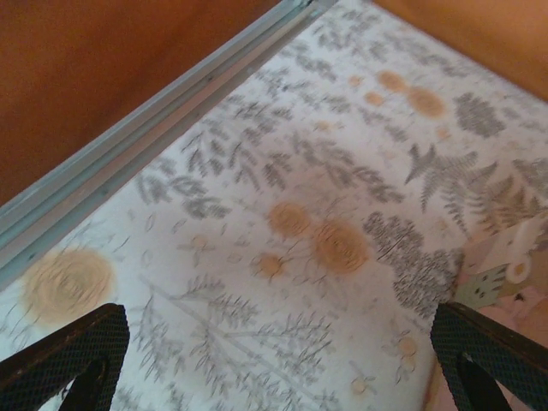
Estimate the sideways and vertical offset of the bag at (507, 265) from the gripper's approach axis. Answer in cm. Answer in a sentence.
Shift 13.8 centimetres to the right and 5.0 centimetres down.
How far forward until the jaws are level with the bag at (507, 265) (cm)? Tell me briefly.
9.3 centimetres ahead.
